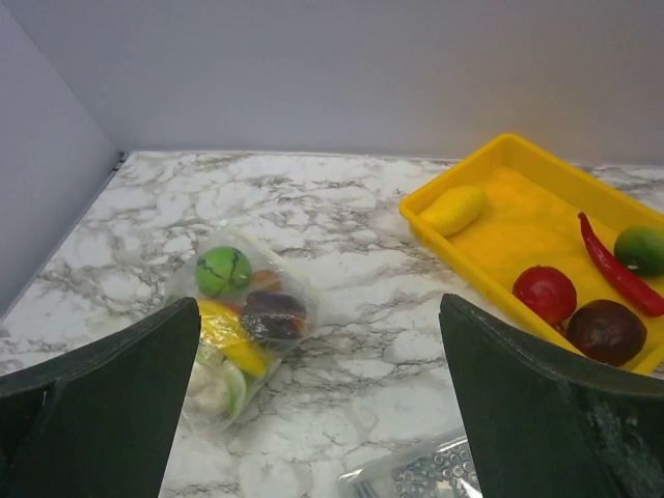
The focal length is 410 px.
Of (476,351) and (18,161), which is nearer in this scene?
(476,351)

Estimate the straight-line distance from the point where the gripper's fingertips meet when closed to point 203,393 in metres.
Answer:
0.39

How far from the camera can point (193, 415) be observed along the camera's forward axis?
0.48 m

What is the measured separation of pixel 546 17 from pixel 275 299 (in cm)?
52.2

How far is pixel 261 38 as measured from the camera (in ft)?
2.20

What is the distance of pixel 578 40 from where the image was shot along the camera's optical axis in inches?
21.85

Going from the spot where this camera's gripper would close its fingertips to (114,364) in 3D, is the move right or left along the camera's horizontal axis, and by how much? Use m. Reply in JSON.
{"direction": "left", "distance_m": 0.044}

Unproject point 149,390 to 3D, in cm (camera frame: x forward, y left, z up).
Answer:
(10.7, 4.9, -3.7)

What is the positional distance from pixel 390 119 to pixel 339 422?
515 mm

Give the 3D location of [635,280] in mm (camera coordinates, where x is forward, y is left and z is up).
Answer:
(518, -387, -38)

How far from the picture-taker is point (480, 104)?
66.7cm

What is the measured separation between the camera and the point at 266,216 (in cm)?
75.4

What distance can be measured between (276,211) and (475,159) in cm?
36.0

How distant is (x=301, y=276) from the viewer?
55.7 cm

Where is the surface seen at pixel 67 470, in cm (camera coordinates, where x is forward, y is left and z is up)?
(7.6, 5.0, -4.1)

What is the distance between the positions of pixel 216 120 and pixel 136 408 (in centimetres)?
82.7

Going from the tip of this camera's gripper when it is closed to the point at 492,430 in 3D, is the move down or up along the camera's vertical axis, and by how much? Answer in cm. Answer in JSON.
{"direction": "down", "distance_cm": 2.4}

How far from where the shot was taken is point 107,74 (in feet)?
2.66

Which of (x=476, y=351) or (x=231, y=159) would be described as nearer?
(x=476, y=351)

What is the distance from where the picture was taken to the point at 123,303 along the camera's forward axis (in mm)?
692

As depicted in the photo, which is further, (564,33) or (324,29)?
(324,29)

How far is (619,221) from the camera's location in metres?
0.58

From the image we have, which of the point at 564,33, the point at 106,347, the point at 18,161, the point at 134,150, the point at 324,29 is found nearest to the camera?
the point at 106,347

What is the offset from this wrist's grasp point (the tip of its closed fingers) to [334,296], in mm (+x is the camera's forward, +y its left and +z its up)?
(476, -6, -49)

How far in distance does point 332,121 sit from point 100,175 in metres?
0.58

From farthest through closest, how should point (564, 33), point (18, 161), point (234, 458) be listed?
point (18, 161)
point (564, 33)
point (234, 458)

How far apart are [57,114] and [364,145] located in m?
0.65
